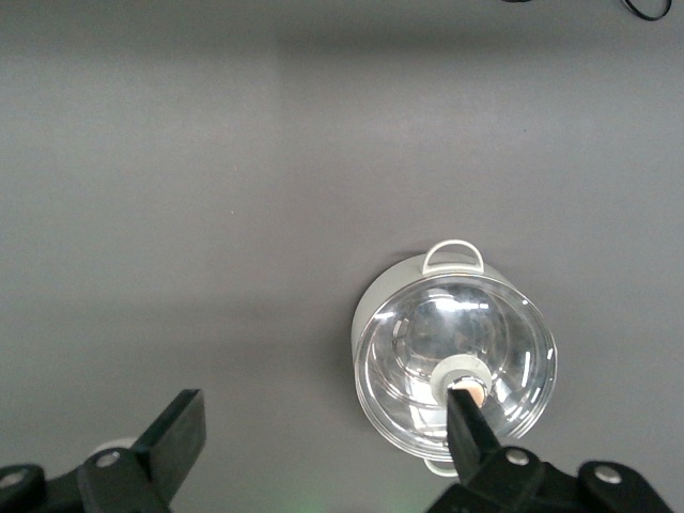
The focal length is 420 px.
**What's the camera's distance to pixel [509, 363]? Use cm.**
Roughly 55.2 cm

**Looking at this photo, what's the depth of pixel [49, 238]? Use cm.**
Roughly 60.0 cm

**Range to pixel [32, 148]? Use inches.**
Roughly 22.7 in

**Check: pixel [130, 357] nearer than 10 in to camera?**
Nope

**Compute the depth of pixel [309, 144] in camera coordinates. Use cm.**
Roughly 57.0 cm

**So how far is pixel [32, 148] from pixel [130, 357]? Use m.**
Roughly 0.332 m

